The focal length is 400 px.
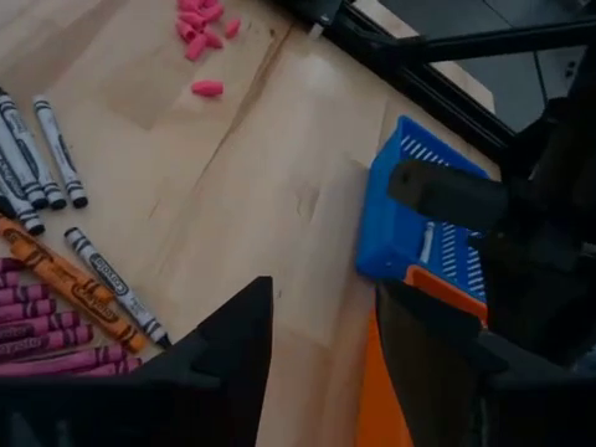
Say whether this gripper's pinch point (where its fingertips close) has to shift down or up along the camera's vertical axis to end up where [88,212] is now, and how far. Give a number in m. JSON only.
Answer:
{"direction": "up", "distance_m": 0.026}

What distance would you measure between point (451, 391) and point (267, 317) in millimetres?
39

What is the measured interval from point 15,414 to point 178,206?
0.810 ft

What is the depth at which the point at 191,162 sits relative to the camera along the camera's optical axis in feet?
0.971

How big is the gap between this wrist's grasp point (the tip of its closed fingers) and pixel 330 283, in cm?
20.1

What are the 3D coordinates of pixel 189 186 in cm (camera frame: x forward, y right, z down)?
(28.4, -7.7, -2.6)

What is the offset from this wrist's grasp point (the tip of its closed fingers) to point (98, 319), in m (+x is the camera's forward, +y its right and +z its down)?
(0.100, -0.114, 0.031)

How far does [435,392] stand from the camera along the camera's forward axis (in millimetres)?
73

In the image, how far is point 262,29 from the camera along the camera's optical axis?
1.391ft

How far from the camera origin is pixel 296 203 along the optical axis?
33.0 centimetres

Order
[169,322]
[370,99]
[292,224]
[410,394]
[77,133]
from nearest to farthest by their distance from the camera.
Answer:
1. [410,394]
2. [169,322]
3. [77,133]
4. [292,224]
5. [370,99]

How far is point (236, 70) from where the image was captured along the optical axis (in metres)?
0.372

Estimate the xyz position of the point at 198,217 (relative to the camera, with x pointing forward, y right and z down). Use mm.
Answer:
(276, -69, -4)

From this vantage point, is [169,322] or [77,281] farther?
[169,322]

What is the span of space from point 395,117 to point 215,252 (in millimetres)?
305

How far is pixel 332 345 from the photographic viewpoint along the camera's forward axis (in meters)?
0.283

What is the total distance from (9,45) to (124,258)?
16.8 cm

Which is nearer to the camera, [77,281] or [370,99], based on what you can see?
[77,281]

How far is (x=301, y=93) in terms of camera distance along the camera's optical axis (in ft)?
1.328

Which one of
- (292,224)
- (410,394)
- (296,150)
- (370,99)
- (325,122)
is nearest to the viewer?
(410,394)

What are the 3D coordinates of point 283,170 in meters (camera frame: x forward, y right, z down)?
(0.341, -0.012, -0.045)

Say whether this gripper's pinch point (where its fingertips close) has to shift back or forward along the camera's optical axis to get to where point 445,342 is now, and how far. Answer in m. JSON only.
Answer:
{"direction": "back", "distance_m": 0.040}

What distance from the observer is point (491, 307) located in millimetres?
209

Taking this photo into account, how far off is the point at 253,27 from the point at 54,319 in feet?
1.122

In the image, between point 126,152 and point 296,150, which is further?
point 296,150

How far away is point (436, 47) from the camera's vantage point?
45.8 centimetres

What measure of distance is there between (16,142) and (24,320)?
0.355 ft
